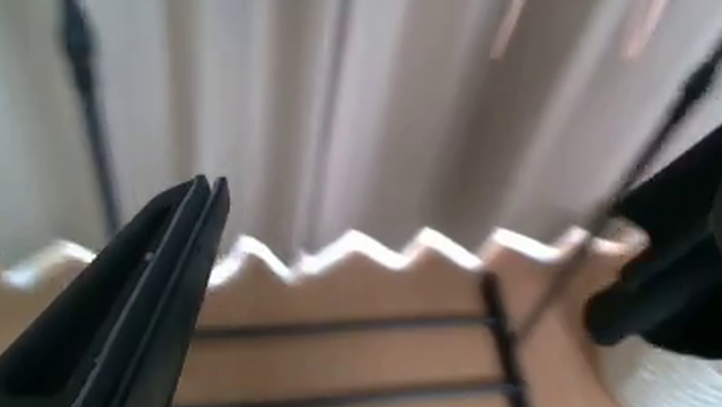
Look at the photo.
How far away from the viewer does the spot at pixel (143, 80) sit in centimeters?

108.0 centimetres

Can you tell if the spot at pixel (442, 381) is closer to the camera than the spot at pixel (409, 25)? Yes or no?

no

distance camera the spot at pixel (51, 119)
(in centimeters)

113.6 centimetres

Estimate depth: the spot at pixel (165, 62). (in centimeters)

105.4 centimetres

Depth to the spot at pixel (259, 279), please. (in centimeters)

148.3 centimetres

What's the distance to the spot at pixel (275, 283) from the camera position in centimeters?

148.5 centimetres

